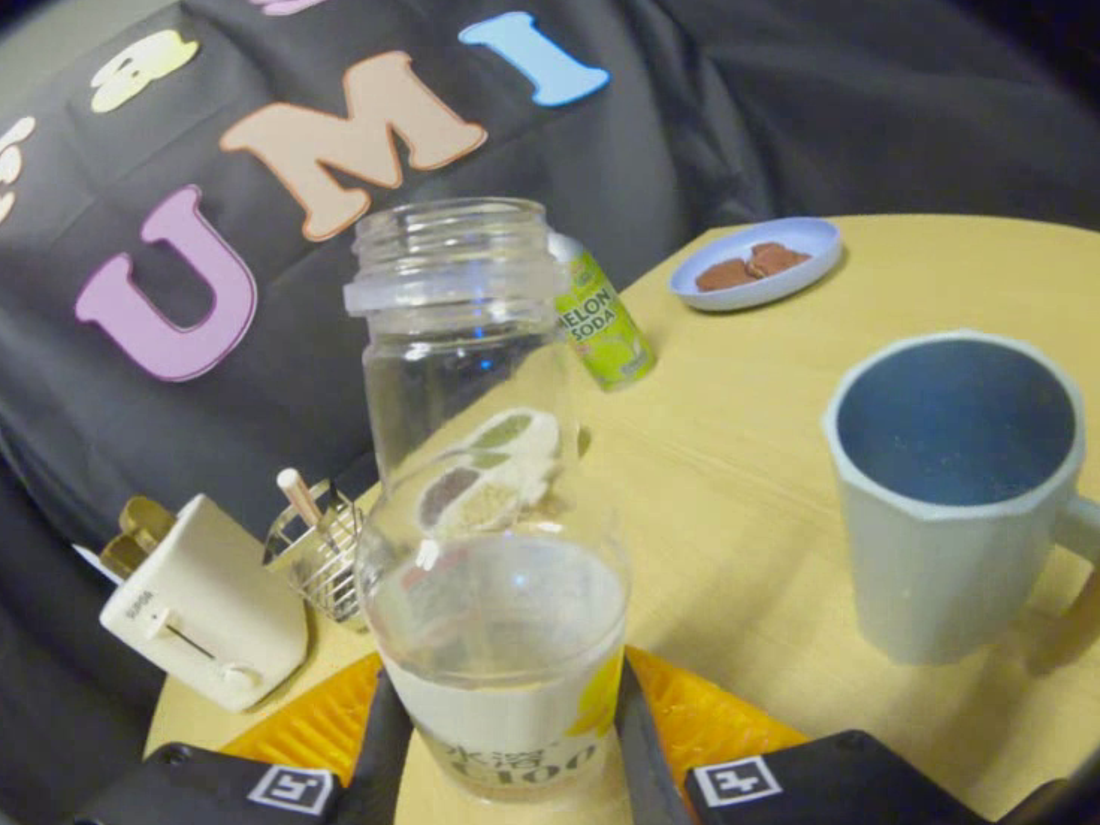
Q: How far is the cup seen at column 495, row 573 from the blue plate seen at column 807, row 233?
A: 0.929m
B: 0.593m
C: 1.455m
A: B
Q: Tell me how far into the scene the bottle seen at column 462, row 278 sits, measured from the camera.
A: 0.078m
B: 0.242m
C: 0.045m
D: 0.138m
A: A
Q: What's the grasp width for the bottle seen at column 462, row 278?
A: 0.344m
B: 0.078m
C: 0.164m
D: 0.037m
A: D
